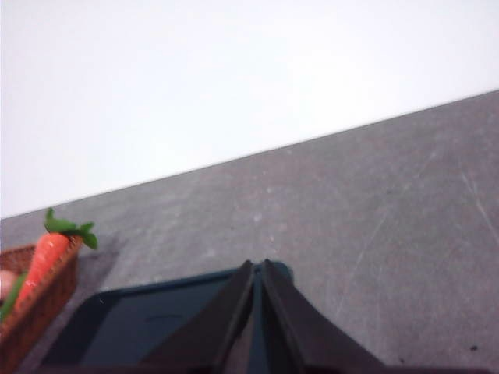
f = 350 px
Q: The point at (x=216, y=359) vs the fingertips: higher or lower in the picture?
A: The point at (x=216, y=359) is lower in the picture.
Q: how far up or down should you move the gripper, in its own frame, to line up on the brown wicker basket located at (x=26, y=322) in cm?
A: Roughly 20.7 cm down.
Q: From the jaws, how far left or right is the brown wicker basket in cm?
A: Roughly 25.1 cm left.
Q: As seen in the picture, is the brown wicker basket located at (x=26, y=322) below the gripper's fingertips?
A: Yes.
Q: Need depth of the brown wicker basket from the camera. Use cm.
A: Approximately 38.5 cm.
